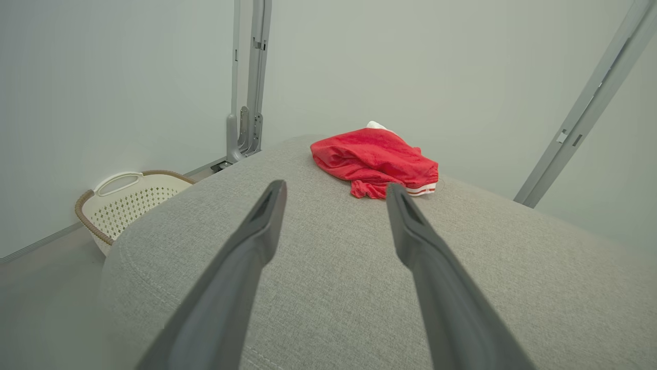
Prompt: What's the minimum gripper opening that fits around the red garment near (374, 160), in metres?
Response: Approximately 0.181 meters.

